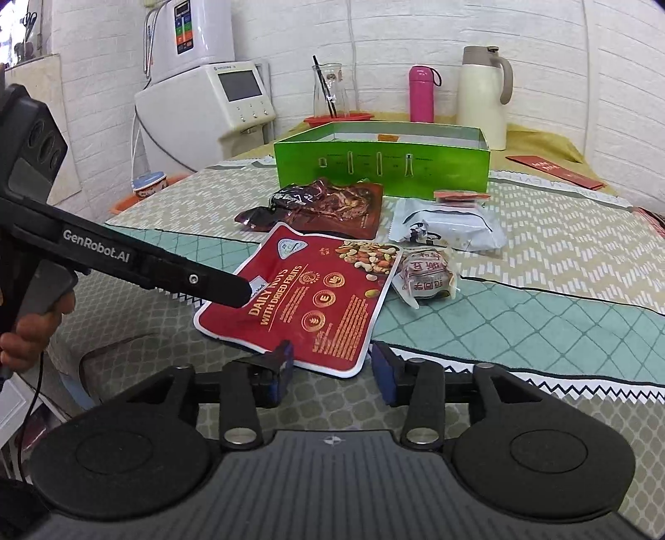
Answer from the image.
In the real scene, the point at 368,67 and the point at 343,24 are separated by 0.16 meters, point to point.
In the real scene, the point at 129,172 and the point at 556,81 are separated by 1.43 meters, point to point.
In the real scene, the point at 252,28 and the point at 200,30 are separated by 0.21 meters, point to point.
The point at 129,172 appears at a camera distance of 0.96 meters.
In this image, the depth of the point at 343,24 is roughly 0.68 meters.
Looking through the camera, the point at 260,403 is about 0.09 meters away.
